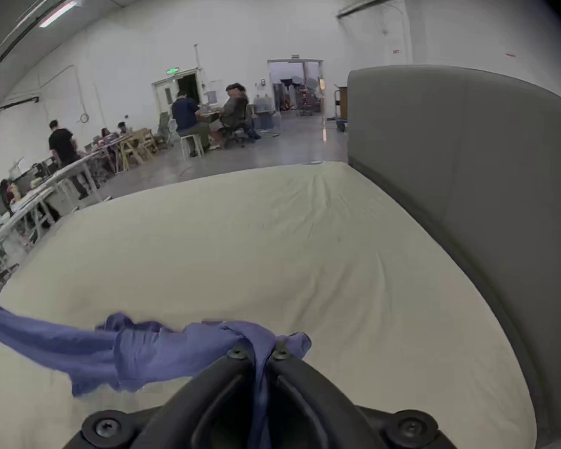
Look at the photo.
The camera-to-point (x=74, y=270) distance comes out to 520 mm.
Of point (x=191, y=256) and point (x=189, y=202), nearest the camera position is point (x=191, y=256).
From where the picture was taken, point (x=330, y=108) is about 6323 mm away.
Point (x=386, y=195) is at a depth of 810 mm.
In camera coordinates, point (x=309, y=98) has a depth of 6221 mm.
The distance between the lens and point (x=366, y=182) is 916 mm.
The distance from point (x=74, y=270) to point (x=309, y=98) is 7327 mm.
